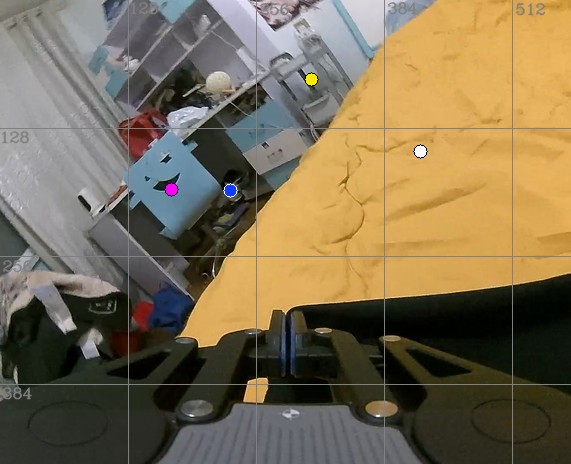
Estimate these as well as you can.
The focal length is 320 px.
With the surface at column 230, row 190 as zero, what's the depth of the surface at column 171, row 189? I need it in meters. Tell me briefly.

Around -0.76 m, I think.

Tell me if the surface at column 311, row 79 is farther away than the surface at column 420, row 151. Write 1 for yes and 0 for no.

1

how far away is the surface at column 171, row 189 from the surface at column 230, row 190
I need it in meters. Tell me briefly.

roughly 0.78 m

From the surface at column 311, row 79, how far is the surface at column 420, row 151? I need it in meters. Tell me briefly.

Around 1.38 m, point to point.

